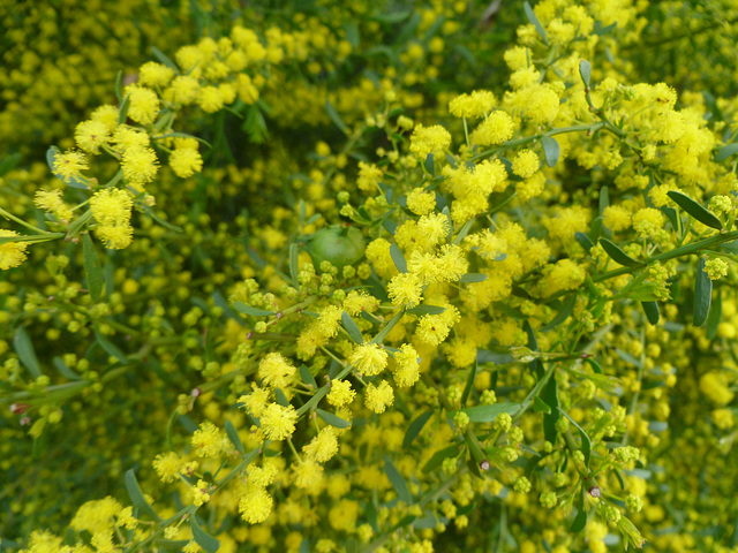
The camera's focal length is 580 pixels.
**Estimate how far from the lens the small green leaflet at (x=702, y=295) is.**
approximately 15.3 centimetres

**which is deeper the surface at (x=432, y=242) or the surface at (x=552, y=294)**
the surface at (x=552, y=294)

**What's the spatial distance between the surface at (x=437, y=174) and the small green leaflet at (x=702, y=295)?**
approximately 8.1 centimetres

